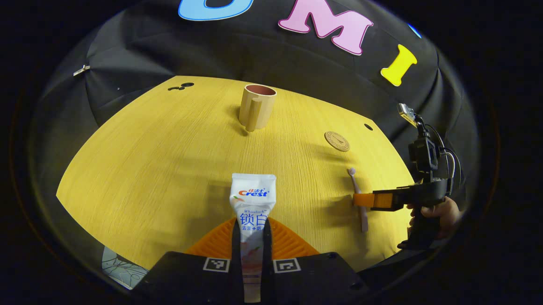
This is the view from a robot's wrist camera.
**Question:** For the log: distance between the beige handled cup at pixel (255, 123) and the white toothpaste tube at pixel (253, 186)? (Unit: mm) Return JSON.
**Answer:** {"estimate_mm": 196}

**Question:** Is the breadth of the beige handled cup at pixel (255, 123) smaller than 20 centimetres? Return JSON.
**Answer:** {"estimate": true}

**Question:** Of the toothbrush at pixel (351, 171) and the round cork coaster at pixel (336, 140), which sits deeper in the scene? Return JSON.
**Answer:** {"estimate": "round cork coaster"}

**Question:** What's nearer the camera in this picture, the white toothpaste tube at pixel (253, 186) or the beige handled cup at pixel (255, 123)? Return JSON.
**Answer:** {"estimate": "white toothpaste tube"}

